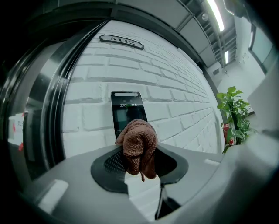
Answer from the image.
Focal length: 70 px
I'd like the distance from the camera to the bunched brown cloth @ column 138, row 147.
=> 80 millimetres
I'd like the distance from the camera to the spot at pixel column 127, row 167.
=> 82 millimetres
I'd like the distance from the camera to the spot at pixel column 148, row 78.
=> 232 millimetres
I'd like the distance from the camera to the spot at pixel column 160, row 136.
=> 177 millimetres
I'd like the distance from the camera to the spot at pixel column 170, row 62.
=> 407 millimetres
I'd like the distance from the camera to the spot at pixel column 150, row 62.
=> 282 millimetres
